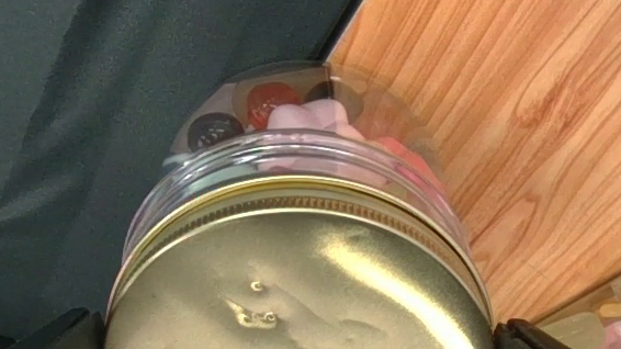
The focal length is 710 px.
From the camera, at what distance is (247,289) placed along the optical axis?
13.4 centimetres

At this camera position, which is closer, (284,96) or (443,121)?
(284,96)

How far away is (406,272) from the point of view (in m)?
0.132

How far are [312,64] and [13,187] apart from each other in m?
0.101

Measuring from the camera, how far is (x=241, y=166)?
14.3cm

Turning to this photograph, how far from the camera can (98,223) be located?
22.5 centimetres

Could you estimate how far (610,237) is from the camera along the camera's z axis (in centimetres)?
21.9

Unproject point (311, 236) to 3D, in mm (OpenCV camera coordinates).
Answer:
(0, 12, 131)

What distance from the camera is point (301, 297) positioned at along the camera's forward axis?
0.440 ft

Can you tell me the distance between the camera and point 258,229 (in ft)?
0.429

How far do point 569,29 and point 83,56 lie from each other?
13.3 centimetres

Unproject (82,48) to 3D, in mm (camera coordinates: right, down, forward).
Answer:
(-63, -35, 201)

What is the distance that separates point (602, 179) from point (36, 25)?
0.168 m

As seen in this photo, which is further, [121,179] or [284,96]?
[121,179]

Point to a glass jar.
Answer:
(271, 161)

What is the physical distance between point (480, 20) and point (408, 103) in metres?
0.029

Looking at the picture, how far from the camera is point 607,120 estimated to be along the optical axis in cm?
20.4

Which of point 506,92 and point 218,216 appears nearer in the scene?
point 218,216
